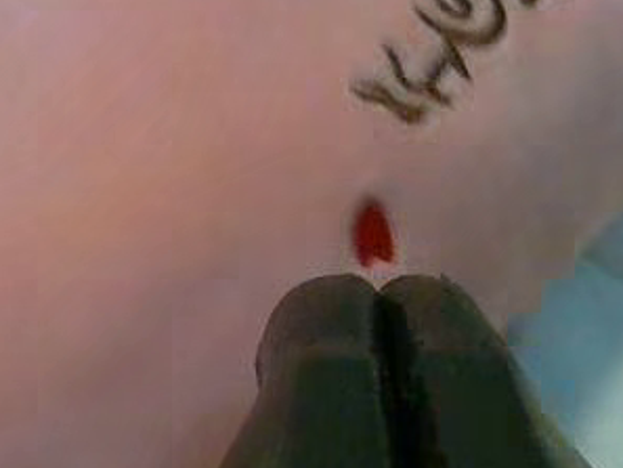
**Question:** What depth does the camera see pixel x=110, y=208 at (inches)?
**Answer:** 5.4 in

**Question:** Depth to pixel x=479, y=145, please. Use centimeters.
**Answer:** 16.7 cm

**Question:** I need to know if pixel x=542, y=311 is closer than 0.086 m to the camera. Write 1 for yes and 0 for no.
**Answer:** 0

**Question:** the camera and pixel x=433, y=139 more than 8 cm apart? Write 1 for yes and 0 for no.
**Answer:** 1

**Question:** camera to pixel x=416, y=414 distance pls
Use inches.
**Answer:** 2.7 in

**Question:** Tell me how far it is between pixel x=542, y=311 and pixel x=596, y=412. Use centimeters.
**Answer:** 2.8 cm

